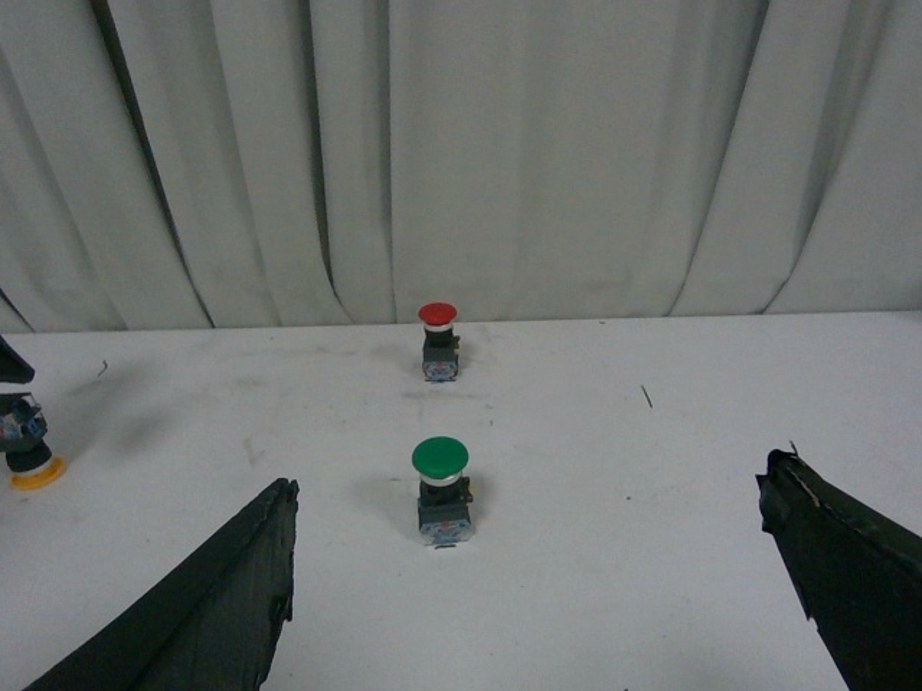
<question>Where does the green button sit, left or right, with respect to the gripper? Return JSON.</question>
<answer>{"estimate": "left"}</answer>
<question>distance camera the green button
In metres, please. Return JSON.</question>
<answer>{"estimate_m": 0.378}</answer>
